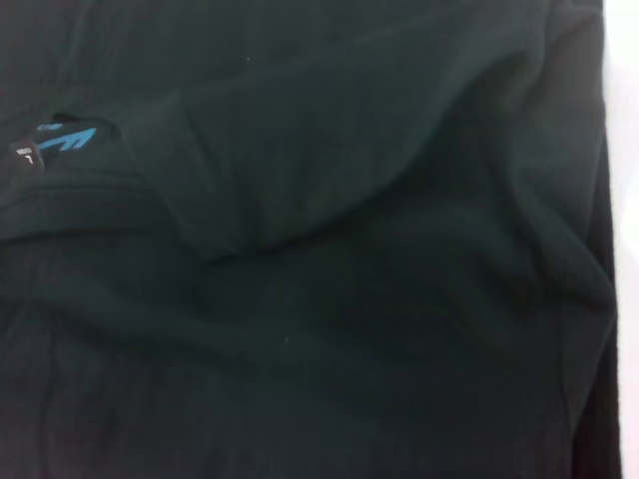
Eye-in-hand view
dist the label at (60, 140) to the spot at pixel (297, 172)? No need to be exact. Spell it out. -> one hundred thirty-five millimetres
dist the spot at pixel (133, 323) to the spot at pixel (216, 85)? No need to be exact. Spell it out. -> one hundred sixteen millimetres
dist the spot at pixel (259, 440) to the spot at pixel (192, 230)? No need to be exact. Spell it out. -> ninety-five millimetres
dist the spot at pixel (148, 431) to the spot at pixel (143, 341)? No need to be exact. Spell it out. -> thirty-six millimetres
